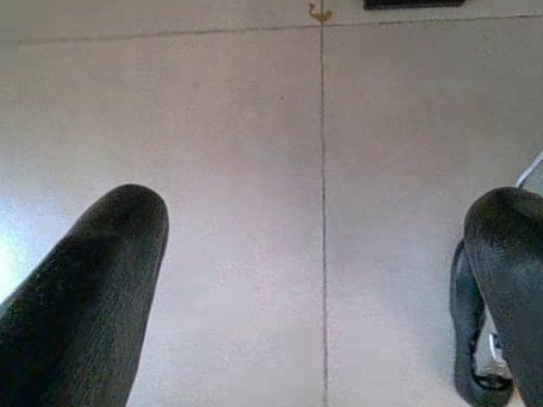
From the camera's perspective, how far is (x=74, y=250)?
7.5cm

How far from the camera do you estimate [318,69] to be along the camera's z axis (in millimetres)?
573

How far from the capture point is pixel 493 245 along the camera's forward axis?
9.0 cm

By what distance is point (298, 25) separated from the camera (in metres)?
0.576

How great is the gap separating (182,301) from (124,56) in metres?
0.310

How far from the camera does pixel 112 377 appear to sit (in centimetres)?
7.1

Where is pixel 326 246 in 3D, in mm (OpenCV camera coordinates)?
(66, 52, 582)

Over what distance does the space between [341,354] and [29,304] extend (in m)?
0.556

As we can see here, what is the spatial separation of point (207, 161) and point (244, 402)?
29.8 cm

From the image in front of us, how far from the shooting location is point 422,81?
561 millimetres

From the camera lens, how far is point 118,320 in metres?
0.072

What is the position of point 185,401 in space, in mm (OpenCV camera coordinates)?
(-106, 245, 607)

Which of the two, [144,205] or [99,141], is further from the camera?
[99,141]

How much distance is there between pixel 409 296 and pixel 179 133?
337 millimetres

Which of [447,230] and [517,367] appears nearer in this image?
[517,367]

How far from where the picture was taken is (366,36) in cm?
56.7

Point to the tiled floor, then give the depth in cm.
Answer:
(203,125), 58.9 cm
